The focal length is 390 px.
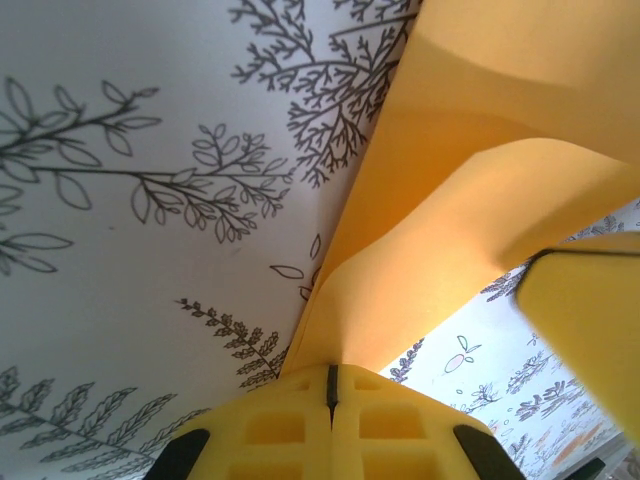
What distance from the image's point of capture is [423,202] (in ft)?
0.254

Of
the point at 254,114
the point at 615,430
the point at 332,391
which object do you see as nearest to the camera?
the point at 254,114

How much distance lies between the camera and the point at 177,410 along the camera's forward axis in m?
0.075

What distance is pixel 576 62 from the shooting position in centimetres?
8.2

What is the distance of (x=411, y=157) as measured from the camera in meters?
0.071

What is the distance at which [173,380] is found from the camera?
0.232ft

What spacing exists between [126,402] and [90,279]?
0.027m

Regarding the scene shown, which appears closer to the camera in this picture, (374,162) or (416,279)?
(374,162)

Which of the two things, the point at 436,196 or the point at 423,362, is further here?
the point at 423,362

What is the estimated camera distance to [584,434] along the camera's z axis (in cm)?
33.6

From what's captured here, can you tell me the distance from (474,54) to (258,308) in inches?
2.35

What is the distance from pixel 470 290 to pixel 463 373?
0.047 metres

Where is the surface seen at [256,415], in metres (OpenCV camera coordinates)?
(-0.012, 0.031, 0.069)

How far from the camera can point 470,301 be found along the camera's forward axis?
114mm

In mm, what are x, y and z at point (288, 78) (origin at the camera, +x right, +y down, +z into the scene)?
(-5, -23, 55)

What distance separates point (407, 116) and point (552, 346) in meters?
0.057

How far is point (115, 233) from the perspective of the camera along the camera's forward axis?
5.3cm

